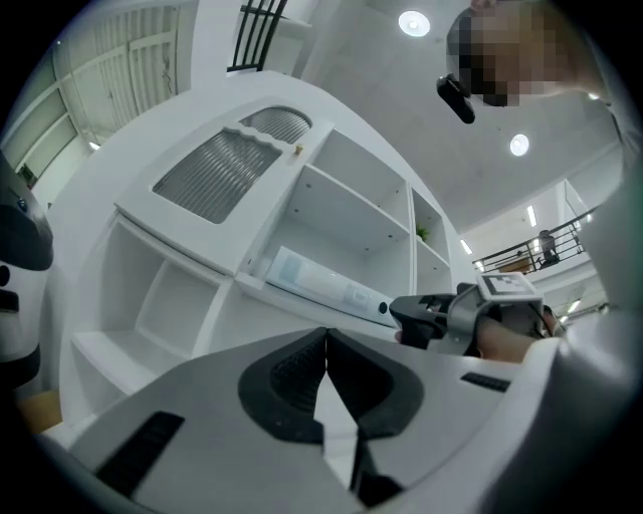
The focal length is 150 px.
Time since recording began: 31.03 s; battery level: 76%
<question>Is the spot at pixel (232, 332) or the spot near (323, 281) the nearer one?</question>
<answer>the spot near (323, 281)</answer>
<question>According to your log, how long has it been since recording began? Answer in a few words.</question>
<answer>31.03 s</answer>
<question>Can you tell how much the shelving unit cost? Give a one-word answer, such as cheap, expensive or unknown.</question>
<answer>Unknown</answer>
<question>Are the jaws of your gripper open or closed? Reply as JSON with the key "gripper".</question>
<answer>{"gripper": "closed"}</answer>
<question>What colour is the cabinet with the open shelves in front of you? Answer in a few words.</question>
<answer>It is white.</answer>
